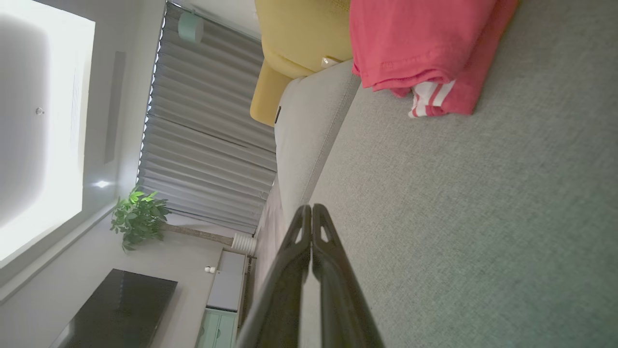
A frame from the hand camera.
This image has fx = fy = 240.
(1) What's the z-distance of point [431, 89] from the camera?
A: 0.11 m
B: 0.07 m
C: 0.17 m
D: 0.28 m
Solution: C
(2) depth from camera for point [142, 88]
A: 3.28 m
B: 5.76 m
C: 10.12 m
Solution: A
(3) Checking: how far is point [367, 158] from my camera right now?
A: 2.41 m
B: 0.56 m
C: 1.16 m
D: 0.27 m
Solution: D
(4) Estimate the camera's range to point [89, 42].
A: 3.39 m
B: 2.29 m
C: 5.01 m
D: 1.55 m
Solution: B
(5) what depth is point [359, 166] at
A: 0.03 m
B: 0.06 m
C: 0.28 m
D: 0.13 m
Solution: C
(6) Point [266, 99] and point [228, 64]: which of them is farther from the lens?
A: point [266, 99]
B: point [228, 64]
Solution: B
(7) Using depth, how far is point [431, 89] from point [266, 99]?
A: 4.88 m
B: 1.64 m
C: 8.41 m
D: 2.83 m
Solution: D
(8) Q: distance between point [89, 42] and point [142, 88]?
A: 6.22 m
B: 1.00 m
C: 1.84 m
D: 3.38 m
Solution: B
